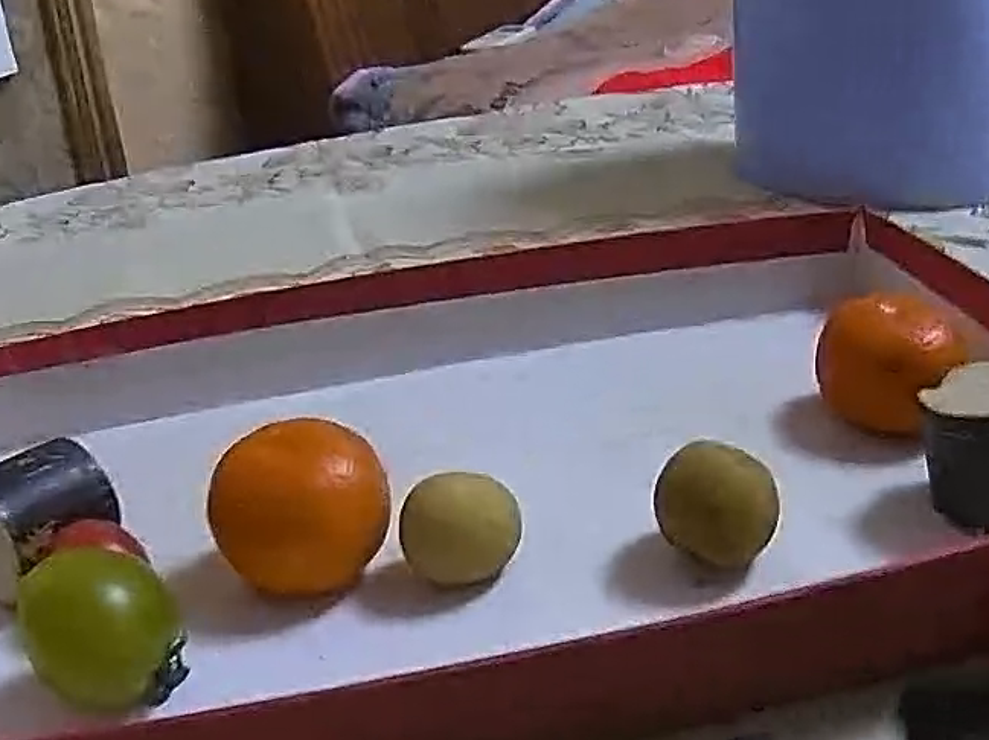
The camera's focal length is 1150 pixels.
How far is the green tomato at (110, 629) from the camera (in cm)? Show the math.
Real span ≈ 3.5 cm
Edge pixels: (19, 629), (182, 629)
Span in the image = 182 - 19 = 163 px
Depth = focal length · real span / span in the image = 1150 · 3.5 / 163 = 24.7 cm
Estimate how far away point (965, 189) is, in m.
0.47
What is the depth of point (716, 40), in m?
1.37
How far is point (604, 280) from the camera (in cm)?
36.5
